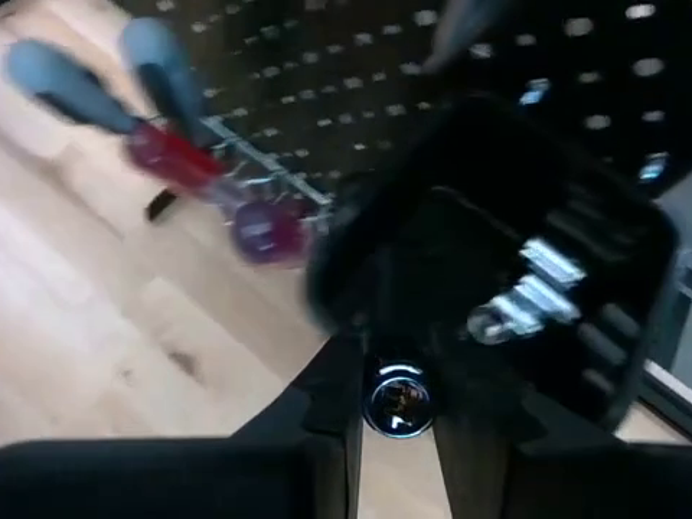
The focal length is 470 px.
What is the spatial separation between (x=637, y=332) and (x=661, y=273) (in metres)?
0.024

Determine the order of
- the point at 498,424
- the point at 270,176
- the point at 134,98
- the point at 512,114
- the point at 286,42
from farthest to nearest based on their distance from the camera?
the point at 134,98
the point at 270,176
the point at 286,42
the point at 512,114
the point at 498,424

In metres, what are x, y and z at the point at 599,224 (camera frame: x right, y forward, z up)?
(0.100, 0.181, 0.014)

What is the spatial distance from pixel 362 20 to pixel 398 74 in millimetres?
27

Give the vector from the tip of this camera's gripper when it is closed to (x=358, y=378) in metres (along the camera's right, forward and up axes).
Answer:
(-0.010, -0.032, 0.000)

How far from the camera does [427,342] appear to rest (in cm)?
10.0

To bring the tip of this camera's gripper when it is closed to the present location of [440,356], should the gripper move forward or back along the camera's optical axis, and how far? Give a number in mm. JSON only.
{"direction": "back", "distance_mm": 20}

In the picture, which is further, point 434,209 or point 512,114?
point 434,209

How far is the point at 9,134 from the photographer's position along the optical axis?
16.85 inches

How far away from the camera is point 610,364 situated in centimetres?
15.0

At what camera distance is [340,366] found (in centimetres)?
8.0

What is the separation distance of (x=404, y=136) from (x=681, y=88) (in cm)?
11.8

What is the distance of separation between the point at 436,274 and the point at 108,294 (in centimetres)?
29.8

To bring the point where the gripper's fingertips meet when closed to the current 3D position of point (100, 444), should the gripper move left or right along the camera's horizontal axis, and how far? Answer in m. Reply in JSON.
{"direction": "left", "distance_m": 0.031}

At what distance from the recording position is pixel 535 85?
0.568ft

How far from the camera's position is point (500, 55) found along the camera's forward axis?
173 millimetres

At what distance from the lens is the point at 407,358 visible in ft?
0.308

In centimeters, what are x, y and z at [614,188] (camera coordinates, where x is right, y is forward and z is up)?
(9.8, 16.7, 2.6)

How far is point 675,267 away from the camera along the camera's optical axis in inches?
5.98

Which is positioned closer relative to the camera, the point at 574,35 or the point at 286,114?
the point at 574,35

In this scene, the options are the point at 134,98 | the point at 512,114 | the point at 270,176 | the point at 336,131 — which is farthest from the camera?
the point at 134,98

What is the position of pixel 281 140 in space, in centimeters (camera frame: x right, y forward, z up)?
(-4.1, 30.2, 7.7)

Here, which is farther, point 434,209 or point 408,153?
point 434,209

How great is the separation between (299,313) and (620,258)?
267mm

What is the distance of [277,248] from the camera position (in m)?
0.187

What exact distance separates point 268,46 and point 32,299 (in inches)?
11.19

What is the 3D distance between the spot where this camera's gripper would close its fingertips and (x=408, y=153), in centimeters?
7.1
